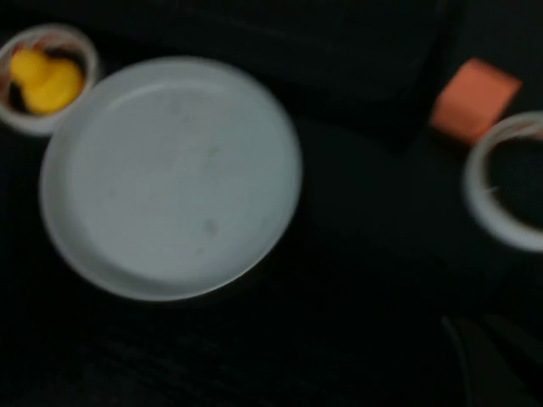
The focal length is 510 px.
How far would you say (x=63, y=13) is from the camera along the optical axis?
0.441m

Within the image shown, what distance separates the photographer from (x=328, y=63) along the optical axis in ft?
1.308

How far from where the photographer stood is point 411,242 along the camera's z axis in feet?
1.151

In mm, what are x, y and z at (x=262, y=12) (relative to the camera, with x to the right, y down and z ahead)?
(-6, -163, 417)

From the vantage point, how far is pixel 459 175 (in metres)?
0.363

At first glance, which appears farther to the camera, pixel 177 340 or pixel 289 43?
pixel 289 43

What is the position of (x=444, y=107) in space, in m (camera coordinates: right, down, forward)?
(0.120, -0.074, 0.355)

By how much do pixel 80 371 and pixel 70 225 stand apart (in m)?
0.105

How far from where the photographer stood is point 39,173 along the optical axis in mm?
403

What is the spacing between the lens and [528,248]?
1.091 ft

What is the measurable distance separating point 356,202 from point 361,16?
0.153m

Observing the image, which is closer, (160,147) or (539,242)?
(539,242)

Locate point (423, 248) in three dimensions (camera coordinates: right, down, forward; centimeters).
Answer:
(10.4, 2.3, 34.9)

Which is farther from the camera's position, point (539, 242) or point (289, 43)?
point (289, 43)

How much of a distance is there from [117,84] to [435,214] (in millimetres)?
261

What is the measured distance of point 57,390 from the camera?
0.347 m

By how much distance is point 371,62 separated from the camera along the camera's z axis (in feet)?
1.296

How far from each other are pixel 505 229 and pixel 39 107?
0.352m

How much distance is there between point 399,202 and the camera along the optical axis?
361 mm

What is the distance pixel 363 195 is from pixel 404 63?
0.362 feet

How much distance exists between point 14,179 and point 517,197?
1.218 feet
